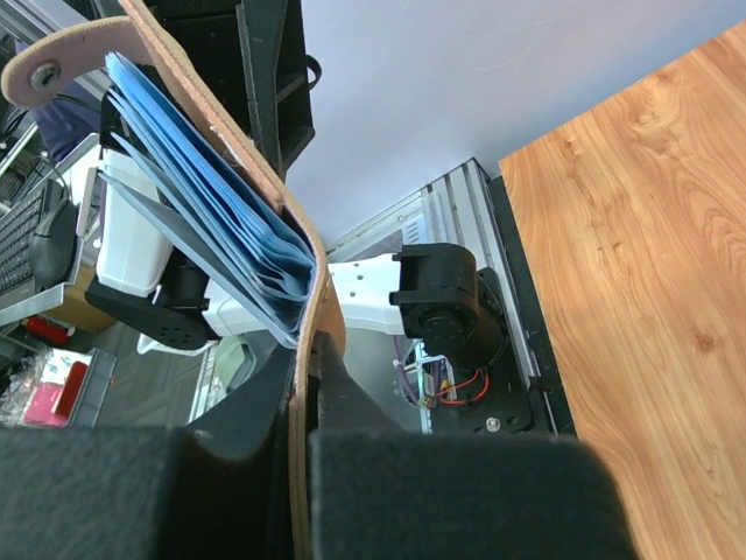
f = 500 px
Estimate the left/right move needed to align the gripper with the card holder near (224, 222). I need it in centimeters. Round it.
The lateral offset of the card holder near (224, 222) from the gripper fingertips is 2 cm left.
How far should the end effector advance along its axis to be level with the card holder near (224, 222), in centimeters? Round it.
Depth-wise, along the approach, the card holder near (224, 222) lies in front of the fingers by 1 cm.
